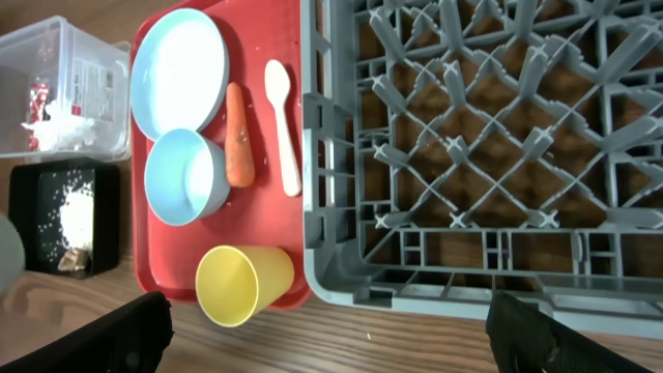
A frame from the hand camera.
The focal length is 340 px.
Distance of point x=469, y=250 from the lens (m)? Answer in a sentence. The estimated depth of point x=469, y=250 from the camera is 0.301 metres.
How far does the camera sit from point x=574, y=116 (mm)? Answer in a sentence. Along the camera's viewing axis, point x=574, y=116 is 252 millimetres out.
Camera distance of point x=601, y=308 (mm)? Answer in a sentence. Point x=601, y=308 sits 209 millimetres from the camera.
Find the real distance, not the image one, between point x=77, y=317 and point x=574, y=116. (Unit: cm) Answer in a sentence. In the real scene, point x=77, y=317 and point x=574, y=116 are separated by 74.3 centimetres, point to point.
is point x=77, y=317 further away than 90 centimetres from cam no
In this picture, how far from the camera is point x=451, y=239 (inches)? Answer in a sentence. Along the camera's viewing axis, point x=451, y=239 is 12.1 inches out.
